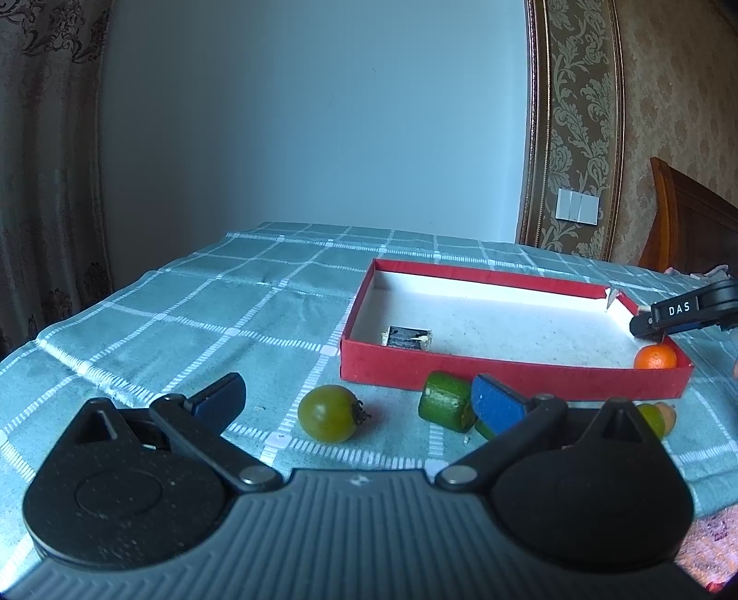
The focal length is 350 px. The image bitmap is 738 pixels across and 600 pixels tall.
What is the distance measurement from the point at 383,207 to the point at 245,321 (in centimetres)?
66.3

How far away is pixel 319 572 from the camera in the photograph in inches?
1.45

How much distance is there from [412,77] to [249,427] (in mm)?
896

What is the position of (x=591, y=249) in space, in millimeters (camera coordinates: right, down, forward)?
(735, -135, 903)

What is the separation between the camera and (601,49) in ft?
2.192

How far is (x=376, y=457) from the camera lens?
0.173 meters

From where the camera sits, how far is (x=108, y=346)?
0.240 metres

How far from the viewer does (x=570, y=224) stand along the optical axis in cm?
86.9

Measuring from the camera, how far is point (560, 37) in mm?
660

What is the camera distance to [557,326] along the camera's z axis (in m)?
0.326

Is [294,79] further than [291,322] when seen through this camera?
Yes

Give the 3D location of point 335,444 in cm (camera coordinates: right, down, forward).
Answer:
(-1.3, 8.6, 18.1)

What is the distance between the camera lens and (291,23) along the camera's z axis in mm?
700

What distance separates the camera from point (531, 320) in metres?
0.334

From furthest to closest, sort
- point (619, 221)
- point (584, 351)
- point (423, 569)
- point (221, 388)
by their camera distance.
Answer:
1. point (619, 221)
2. point (584, 351)
3. point (221, 388)
4. point (423, 569)

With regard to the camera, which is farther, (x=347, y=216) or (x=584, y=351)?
(x=347, y=216)

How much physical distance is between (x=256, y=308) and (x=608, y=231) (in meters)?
1.084

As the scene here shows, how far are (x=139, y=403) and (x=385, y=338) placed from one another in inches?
6.98

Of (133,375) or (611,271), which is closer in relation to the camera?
(133,375)

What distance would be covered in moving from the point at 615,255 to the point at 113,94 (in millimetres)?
1729

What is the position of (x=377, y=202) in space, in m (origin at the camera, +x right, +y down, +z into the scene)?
(0.049, -0.239, 0.891)

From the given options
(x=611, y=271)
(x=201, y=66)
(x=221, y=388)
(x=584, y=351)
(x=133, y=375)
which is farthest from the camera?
(x=201, y=66)

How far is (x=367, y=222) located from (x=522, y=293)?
595 millimetres
